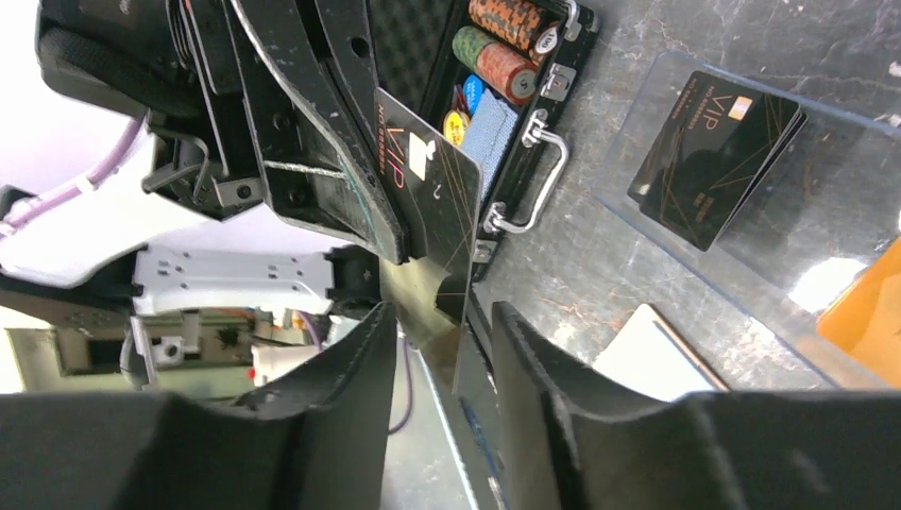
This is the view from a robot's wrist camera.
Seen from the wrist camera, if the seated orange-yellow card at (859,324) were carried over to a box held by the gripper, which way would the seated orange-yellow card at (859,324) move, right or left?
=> Left.
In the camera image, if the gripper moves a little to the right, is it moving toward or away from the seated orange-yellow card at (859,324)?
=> Toward.
